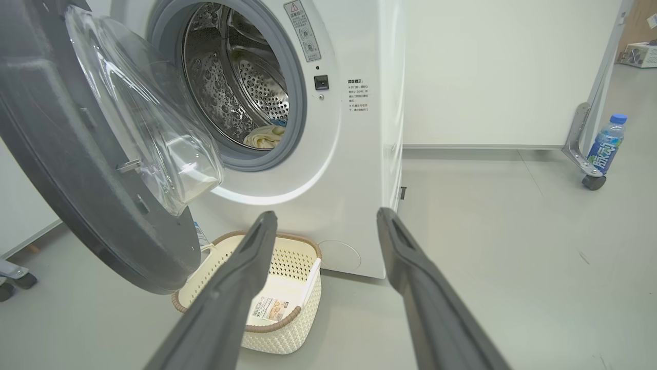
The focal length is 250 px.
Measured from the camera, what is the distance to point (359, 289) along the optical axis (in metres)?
0.60

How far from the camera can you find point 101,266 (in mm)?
803

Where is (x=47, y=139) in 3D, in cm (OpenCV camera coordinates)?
(-18.0, -2.9, 15.7)

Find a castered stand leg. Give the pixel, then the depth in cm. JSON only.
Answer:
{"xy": [576, 136], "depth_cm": 86.4}

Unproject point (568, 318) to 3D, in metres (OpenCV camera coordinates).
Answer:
(0.482, 0.268, 0.483)

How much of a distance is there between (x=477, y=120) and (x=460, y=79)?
0.17m

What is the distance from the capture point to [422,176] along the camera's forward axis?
98.4 cm

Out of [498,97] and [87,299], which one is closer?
[87,299]

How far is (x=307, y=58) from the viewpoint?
376 millimetres

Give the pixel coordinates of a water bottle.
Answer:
(605, 138)

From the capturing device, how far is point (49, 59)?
162 mm

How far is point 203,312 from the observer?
0.200 feet

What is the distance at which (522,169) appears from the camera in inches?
36.63

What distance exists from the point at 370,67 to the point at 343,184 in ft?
0.66

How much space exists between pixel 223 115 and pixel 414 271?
0.74m

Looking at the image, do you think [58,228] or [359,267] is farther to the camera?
[58,228]

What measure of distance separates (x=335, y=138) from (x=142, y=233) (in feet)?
0.96

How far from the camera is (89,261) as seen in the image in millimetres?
836
